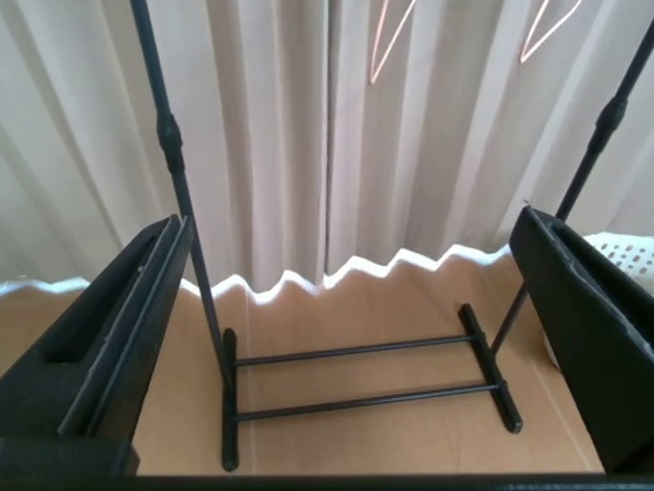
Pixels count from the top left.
Which is nearer to us in this shot, pixel (586, 157) or pixel (420, 53)?
(A) pixel (420, 53)
(B) pixel (586, 157)
B
Estimate the distance between the camera and pixel (406, 344).
(A) 65.1 centimetres
(B) 137.3 centimetres
B
Quick one: depth of pixel (256, 123)?
(A) 110.9 centimetres
(B) 78.2 centimetres
A
what is distance between pixel (256, 123) and pixel (368, 134)
(A) 30.4 centimetres
(B) 18.5 centimetres
(C) 6.9 centimetres
(D) 11.3 centimetres
A
